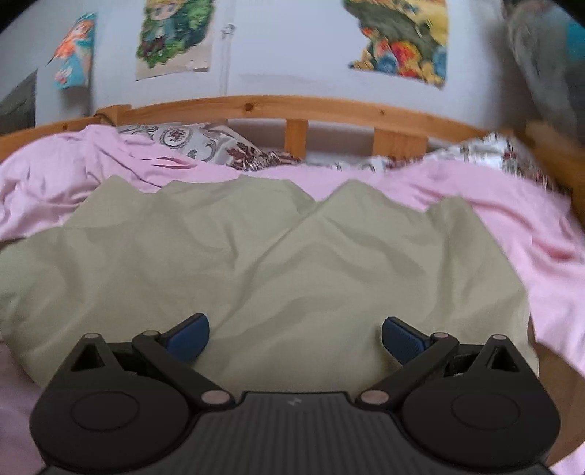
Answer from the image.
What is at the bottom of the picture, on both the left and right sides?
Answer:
They are the black fingers of a gripper.
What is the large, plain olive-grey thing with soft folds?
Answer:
It is a piece of cloth draped in a heap.
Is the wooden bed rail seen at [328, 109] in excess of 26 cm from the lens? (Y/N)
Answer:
Y
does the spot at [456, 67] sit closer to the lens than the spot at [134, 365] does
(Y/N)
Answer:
N
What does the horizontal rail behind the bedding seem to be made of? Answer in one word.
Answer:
Wood
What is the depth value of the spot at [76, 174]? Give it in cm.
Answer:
30.9 cm
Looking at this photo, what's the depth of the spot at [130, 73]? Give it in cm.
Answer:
57.6 cm
